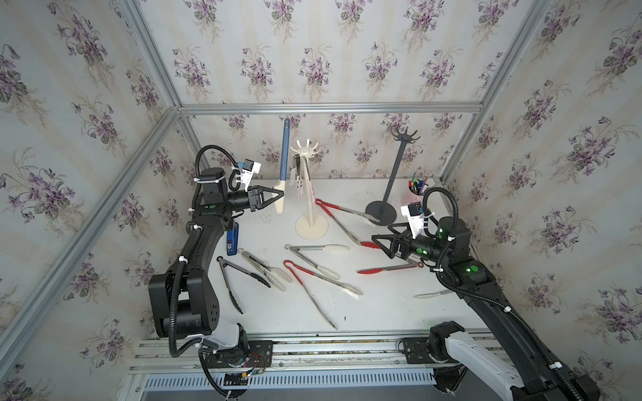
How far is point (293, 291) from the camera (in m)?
0.87
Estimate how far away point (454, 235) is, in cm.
54.2
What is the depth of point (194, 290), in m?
0.43
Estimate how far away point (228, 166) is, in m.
1.21
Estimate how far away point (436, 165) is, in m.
1.24
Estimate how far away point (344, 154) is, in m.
1.17
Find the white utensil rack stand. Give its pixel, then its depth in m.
(310, 228), 1.044 m
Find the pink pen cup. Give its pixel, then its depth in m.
(416, 186), 1.044 m
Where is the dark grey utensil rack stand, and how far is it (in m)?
(383, 213), 1.091 m
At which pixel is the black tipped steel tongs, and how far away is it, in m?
(224, 261), 0.932 m
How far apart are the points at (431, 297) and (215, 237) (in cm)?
72.6
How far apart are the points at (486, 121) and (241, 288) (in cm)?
115.4
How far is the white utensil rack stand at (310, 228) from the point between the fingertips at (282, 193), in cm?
33.6
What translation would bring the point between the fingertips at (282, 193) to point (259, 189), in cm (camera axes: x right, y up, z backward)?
-6.0, 1.1, 4.5
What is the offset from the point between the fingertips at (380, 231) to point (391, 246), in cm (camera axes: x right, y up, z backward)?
1.1, -3.0, 8.1
